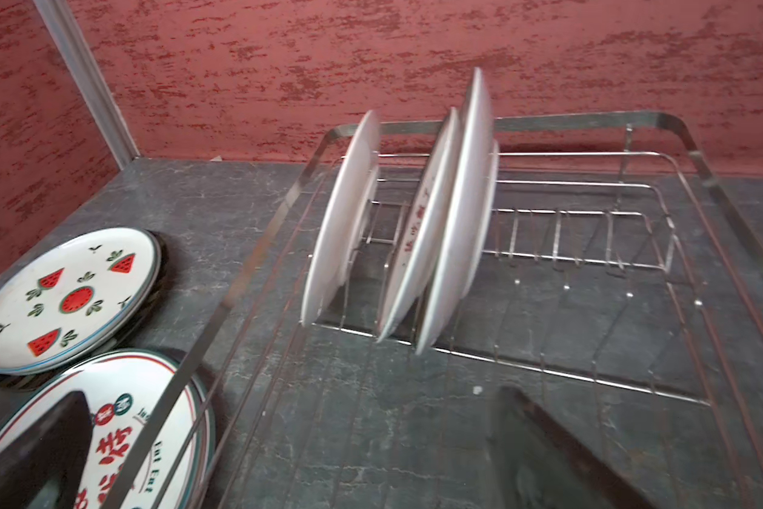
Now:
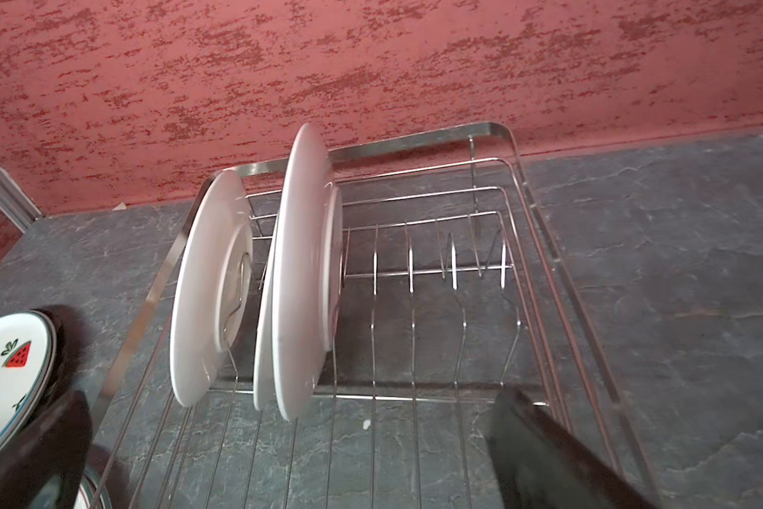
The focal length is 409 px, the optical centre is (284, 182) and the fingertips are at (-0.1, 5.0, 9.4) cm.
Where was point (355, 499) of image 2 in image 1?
[463, 455]
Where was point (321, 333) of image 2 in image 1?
[465, 285]
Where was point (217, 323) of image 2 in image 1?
[346, 261]
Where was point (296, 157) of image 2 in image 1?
[476, 104]
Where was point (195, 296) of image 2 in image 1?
[337, 229]
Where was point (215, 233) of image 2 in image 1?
[359, 175]
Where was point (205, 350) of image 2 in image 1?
[329, 283]
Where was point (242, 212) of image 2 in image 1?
[376, 166]
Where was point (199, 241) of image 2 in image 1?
[348, 177]
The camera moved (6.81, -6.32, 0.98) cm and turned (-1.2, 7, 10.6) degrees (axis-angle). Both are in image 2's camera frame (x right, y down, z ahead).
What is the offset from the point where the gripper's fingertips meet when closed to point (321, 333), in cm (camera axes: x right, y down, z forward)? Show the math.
Match in image 1: (465, 285)
Lens distortion: small
With the camera's turn undone = (465, 285) rotated by (1.2, -7, -10.6) degrees = (422, 243)
Disparity in x = 422 - 321 = 101 px
Pixels from centre = 422 - 284 = 138 px
Depth = (focal length × move right - pixels from centre × move ahead) / disparity = (409 × 6.81 - 138 × 0.98) / 101 = (2785.29 - 135.24) / 101 = 2650.05 / 101 = 26.2 cm
Right of the camera ≈ 2.4 cm
Down from the camera ≈ 9.1 cm
Offset = (right, down, depth) - fingertips = (2.4, 9.1, 26.2) - (-0.1, 5.0, 9.4) = (2.5, 4.1, 16.8) cm
Between the fingers? no
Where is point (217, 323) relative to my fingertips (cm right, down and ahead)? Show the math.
Match in image 1: (346, 261)
Lens distortion: small
With the camera's turn undone = (346, 261) rotated by (1.2, -7, -10.6) degrees = (308, 243)
Disparity in x = 308 - 217 = 91 px
Pixels from centre = 308 - 284 = 24 px
Depth = (focal length × move right - pixels from centre × move ahead) / disparity = (409 × 6.81 - 24 × 0.98) / 91 = (2785.29 - 23.52) / 91 = 2761.77 / 91 = 30.3 cm
Right of the camera ≈ -4.9 cm
Down from the camera ≈ 9.8 cm
Offset = (right, down, depth) - fingertips = (-4.9, 9.8, 30.3) - (-0.1, 5.0, 9.4) = (-4.8, 4.8, 20.9) cm
Between the fingers? no
